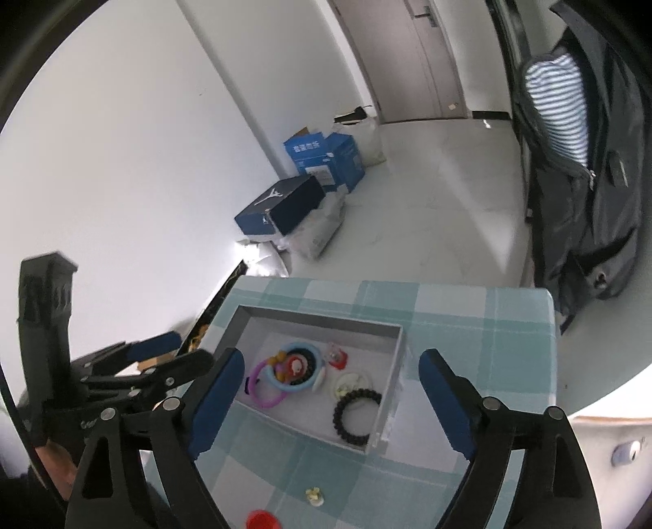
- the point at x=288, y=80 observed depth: 1163mm
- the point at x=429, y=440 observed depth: 168mm
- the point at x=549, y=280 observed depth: 277mm
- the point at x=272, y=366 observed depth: 238mm
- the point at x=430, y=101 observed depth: 1661mm
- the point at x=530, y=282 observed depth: 553mm
